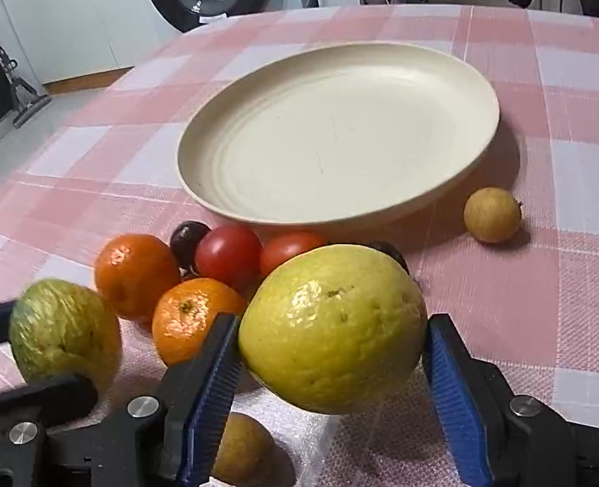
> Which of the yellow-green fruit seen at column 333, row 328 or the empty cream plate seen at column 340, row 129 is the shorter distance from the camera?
The nearer one is the yellow-green fruit.
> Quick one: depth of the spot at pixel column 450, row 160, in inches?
It's roughly 9 inches from the lens.
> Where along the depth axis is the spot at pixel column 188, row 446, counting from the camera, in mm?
Its depth is about 75 millimetres.
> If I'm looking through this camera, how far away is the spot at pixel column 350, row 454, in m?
Roughly 0.14 metres.
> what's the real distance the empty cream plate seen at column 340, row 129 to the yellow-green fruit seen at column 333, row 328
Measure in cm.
19 centimetres
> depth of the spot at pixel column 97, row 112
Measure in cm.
I'd say 42 centimetres.
